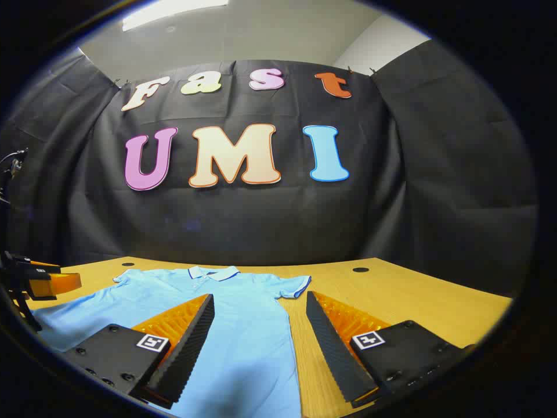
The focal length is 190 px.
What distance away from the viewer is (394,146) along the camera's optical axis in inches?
27.11

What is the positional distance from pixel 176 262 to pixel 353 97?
1.207 meters

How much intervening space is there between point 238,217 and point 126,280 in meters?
0.457

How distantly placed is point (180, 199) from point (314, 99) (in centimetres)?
78.3

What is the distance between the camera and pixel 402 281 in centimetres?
38.4

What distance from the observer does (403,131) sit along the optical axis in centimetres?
63.6

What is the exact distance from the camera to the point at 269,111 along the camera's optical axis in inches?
28.21

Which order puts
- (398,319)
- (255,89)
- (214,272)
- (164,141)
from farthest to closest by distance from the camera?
(255,89) > (164,141) > (214,272) > (398,319)

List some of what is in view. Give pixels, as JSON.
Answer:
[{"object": "tabletop", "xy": [412, 302]}]

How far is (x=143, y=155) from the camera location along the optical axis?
62.0 centimetres

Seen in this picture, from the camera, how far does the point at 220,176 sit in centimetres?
66.7

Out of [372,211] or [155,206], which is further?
[372,211]

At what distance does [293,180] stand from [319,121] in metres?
0.339

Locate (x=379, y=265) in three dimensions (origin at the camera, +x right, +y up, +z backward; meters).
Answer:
(0.359, -0.218, -0.554)

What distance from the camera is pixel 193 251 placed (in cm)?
65.1

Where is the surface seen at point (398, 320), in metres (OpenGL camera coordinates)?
(0.216, -0.211, -0.212)

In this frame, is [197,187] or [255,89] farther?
[255,89]

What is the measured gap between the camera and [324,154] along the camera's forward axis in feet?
2.310
